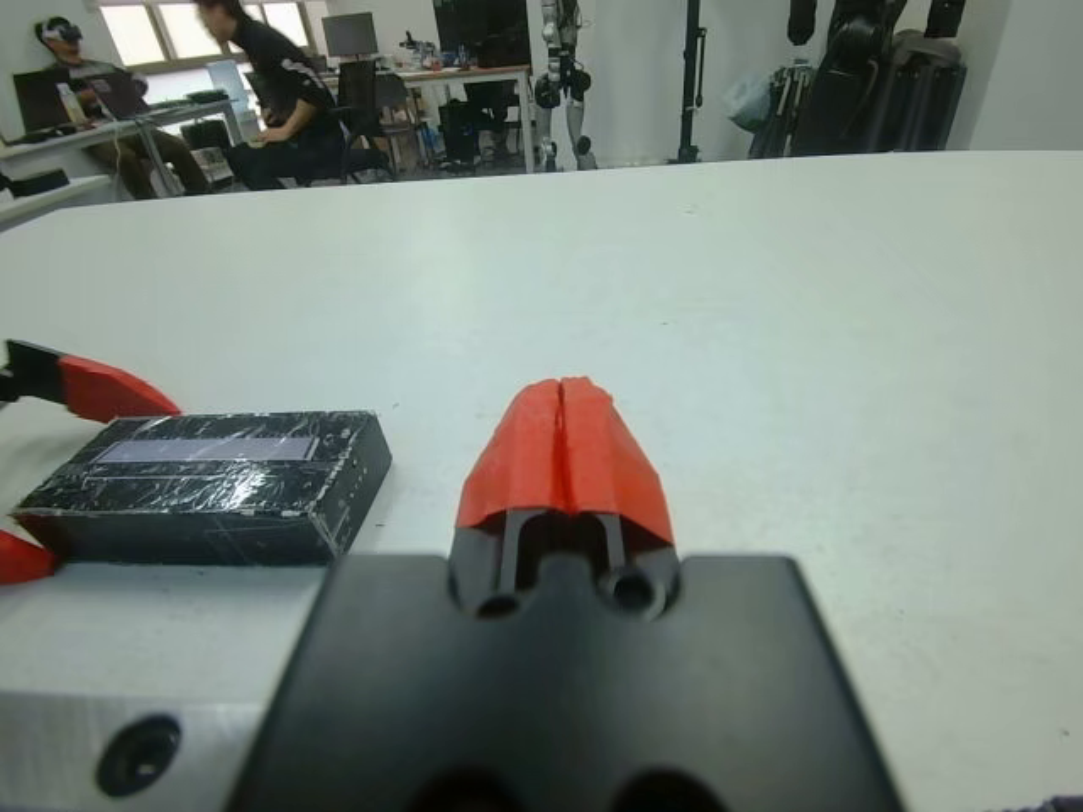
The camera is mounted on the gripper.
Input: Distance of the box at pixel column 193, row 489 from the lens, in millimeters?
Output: 164
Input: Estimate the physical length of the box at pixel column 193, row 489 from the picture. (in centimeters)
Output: 11.3
